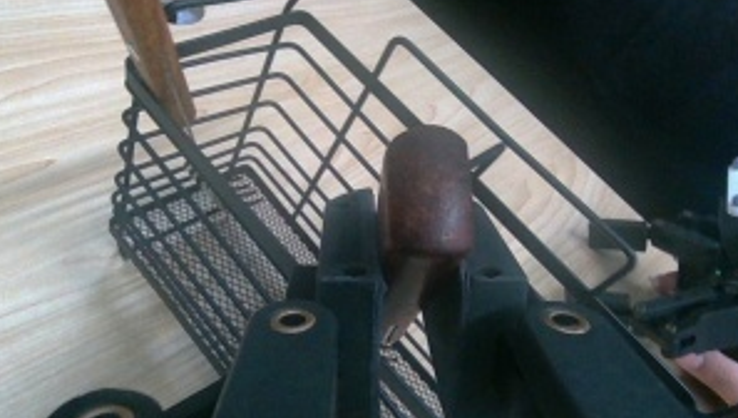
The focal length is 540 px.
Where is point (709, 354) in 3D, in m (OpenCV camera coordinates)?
(0.210, 0.090, 0.338)

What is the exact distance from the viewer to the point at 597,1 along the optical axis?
116.0 centimetres

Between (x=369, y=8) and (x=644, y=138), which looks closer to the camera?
(x=369, y=8)

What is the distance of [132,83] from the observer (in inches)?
6.73

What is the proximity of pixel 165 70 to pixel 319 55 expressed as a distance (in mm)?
290

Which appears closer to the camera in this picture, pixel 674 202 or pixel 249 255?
pixel 249 255

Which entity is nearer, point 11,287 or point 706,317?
point 11,287

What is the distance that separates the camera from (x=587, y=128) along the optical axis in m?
1.240

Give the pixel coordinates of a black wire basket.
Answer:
(232,182)

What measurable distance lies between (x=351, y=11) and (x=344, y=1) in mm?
14

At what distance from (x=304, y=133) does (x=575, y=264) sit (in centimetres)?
22.3

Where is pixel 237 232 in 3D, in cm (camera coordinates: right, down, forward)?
(-7.0, 1.3, 28.3)

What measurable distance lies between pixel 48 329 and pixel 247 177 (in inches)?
5.14

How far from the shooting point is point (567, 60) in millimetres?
1232

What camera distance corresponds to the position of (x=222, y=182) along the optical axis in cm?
16.2

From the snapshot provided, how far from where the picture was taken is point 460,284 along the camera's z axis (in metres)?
0.080

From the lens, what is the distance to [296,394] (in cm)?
5.8

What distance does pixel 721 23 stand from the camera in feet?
3.380
